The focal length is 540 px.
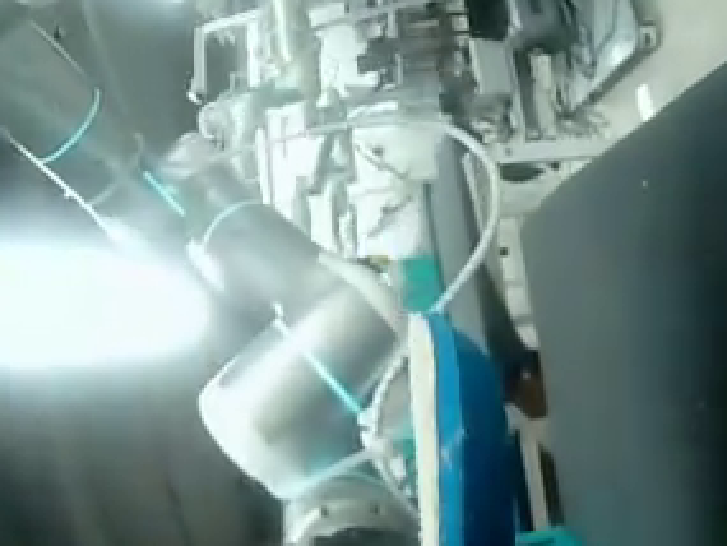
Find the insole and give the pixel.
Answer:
(440, 496)

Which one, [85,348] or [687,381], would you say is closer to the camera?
[687,381]

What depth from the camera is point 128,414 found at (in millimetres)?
3750

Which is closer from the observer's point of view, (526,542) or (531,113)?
(526,542)

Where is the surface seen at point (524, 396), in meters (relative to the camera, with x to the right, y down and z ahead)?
(0.392, 0.300, 1.251)

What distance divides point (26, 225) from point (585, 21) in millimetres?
3219

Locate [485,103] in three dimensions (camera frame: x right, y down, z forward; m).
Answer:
(0.692, -1.051, 3.115)

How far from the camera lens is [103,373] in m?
3.53

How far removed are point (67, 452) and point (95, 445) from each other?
1.036 feet

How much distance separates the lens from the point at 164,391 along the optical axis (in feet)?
14.40

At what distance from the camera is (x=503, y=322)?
3.996ft

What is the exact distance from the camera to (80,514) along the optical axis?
2832 millimetres

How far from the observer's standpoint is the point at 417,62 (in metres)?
3.58

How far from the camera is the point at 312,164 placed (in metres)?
2.25

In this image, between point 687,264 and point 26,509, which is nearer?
point 687,264

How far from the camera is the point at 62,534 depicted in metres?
2.61

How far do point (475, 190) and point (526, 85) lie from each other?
1.96 meters

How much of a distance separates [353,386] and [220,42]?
74.00 inches
